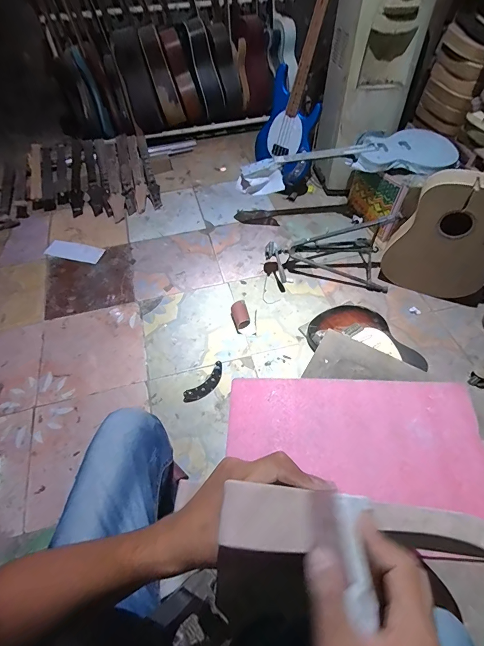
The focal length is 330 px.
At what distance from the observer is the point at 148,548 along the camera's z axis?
0.295 meters

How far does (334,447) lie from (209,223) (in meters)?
1.385

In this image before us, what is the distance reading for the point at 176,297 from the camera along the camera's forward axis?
1.477m

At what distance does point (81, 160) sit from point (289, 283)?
147.4 centimetres

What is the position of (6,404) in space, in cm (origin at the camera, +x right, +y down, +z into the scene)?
(-83.4, 28.9, 118.1)

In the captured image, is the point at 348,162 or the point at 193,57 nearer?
the point at 348,162

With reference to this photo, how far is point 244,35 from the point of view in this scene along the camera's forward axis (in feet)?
6.281

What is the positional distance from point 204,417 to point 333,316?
0.629 meters

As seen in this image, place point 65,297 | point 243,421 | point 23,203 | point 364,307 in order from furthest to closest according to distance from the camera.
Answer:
point 23,203 > point 65,297 > point 364,307 > point 243,421

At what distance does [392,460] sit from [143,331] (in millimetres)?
1025

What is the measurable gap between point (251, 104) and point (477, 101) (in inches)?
50.58

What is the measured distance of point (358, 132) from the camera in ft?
5.235

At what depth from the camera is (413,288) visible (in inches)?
56.89

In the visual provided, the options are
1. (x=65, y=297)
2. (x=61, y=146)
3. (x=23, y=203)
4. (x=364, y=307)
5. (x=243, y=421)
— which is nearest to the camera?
(x=243, y=421)

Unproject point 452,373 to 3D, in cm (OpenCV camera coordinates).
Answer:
(76.3, 18.2, 121.1)

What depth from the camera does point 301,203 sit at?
1.851 m

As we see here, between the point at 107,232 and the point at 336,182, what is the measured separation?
1.238m

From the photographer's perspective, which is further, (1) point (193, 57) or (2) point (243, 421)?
(1) point (193, 57)

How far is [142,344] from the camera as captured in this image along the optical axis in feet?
4.421

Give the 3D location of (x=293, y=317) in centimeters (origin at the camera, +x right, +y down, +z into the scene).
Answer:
(21.5, -2.2, 139.5)

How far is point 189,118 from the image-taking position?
214.1 cm

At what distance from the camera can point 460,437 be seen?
27.41 inches

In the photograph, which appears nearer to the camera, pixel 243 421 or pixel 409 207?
pixel 243 421
